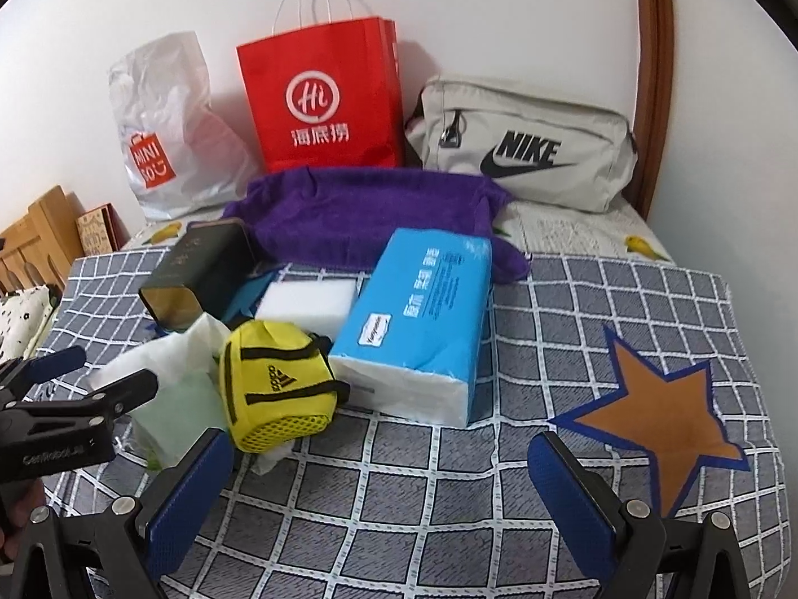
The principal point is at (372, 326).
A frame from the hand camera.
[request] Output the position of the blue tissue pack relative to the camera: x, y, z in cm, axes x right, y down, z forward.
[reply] (1.5, 1.0, 20.5)
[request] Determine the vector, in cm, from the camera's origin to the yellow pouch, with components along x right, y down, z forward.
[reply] (-6.4, 3.7, 21.5)
